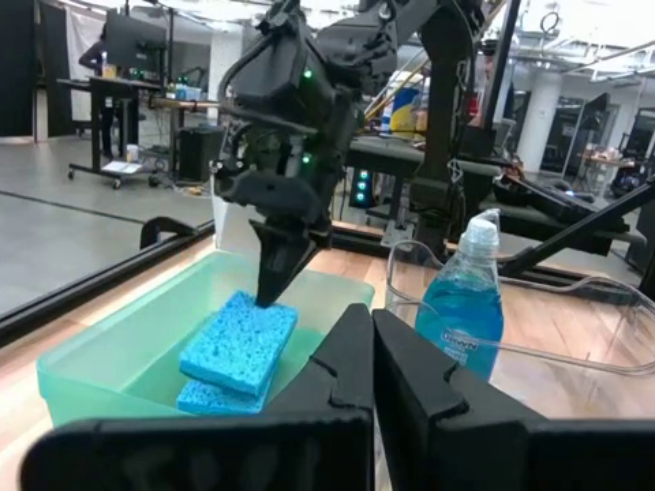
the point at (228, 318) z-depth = 15.5 inches
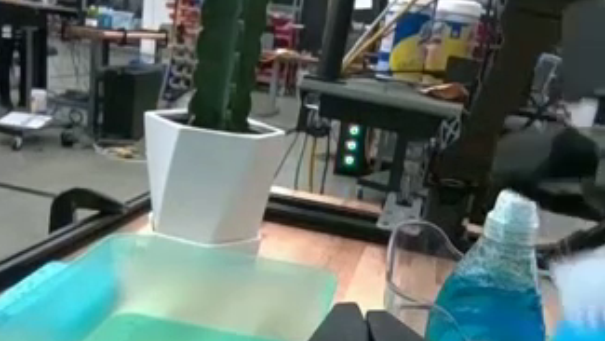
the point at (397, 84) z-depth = 46.8 inches
